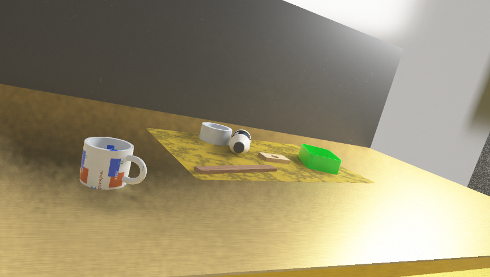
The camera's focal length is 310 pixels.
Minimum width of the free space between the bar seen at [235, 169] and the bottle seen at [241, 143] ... 6.8 centimetres
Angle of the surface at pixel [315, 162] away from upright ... 0 deg
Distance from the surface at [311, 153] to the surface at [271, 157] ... 13.0 centimetres
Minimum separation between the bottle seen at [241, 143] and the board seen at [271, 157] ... 3.4 centimetres
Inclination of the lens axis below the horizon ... 11 deg
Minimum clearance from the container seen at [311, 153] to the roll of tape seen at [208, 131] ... 24.7 centimetres
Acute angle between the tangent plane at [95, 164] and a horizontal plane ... 89 deg
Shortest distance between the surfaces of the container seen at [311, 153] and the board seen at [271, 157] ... 5.9 centimetres
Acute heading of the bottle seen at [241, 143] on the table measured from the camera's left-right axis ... 88 deg
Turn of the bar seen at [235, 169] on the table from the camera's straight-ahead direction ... 46 deg
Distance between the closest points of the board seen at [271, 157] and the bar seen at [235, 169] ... 5.7 centimetres
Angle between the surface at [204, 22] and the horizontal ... 90 deg
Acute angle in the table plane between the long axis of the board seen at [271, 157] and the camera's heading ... 62 deg
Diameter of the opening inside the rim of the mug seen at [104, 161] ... 6.4 centimetres
